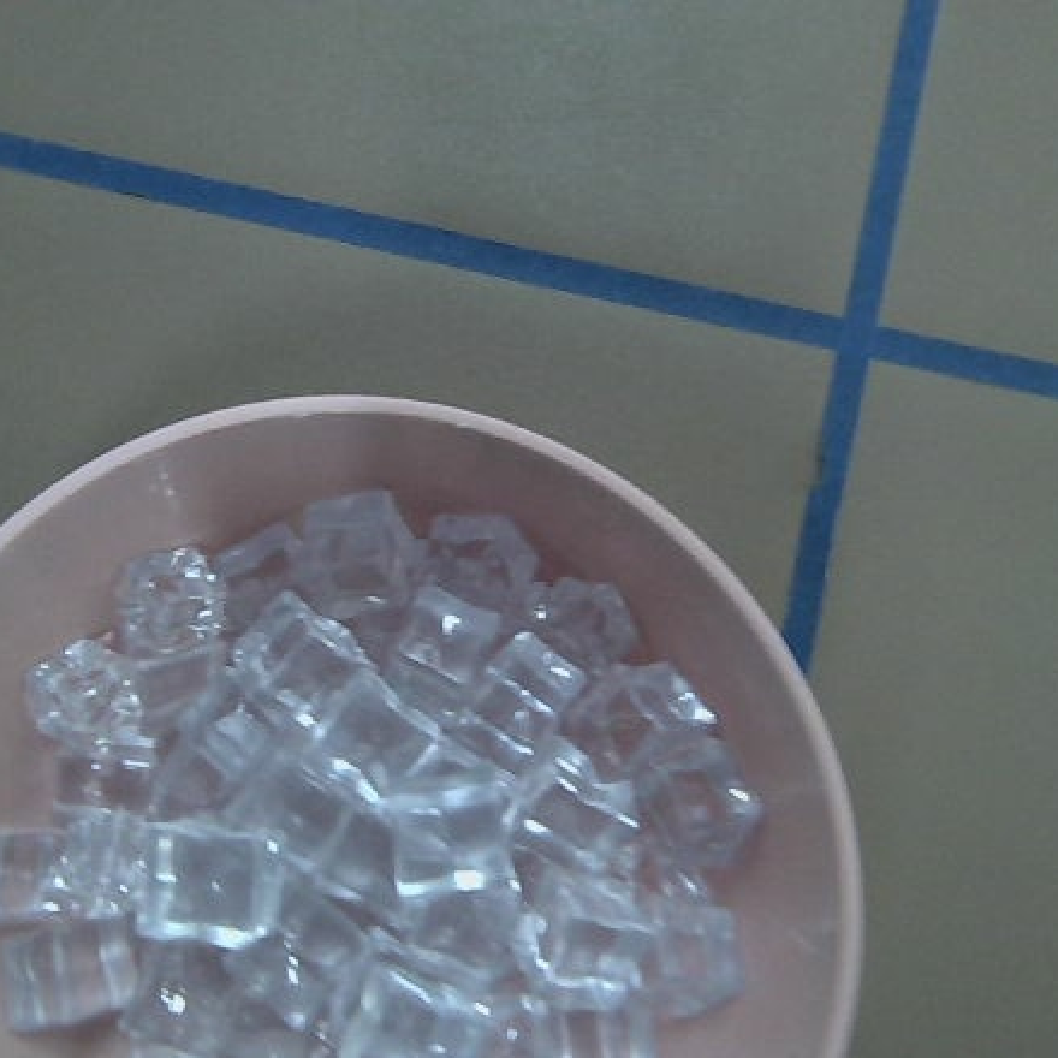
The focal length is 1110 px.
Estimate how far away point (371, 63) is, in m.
0.32
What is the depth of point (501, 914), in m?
0.26
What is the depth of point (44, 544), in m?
0.23
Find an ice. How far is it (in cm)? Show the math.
Location: (68, 972)
Edges: (3, 984), (134, 962)
Apparent span = √((134 − 3)² + (984 − 962)²) = 133 px
Actual span ≈ 2.9 cm
Distance = focal length × actual span / apparent span = 1110 × 2.9 / 133 = 24.2 cm
